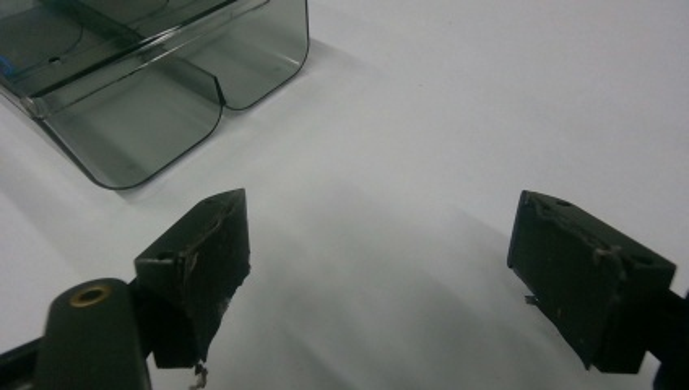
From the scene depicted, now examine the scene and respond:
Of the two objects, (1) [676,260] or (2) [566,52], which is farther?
(2) [566,52]

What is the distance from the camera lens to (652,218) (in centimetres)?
13.7

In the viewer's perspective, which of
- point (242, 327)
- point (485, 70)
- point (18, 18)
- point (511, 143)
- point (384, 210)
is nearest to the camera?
point (242, 327)

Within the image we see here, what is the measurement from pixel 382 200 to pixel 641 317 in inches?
3.52

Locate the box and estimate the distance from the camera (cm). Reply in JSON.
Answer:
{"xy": [138, 90], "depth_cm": 18.0}

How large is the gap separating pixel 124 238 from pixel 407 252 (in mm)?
105

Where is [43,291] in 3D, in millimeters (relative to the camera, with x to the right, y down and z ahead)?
(-101, 33, 118)

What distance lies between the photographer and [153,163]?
0.493ft

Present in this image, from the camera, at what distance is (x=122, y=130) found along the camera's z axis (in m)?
0.161

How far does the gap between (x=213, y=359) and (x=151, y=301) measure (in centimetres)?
5.2

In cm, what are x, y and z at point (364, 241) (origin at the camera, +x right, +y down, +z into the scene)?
(0.8, 1.7, 13.1)

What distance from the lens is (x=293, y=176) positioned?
5.87 inches

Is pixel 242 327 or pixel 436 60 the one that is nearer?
pixel 242 327

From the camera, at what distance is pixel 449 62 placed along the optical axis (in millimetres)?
202

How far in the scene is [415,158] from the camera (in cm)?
15.6

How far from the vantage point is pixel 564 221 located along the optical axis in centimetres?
7.7

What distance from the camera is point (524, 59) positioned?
0.204m

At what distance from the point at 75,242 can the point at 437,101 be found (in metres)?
0.169
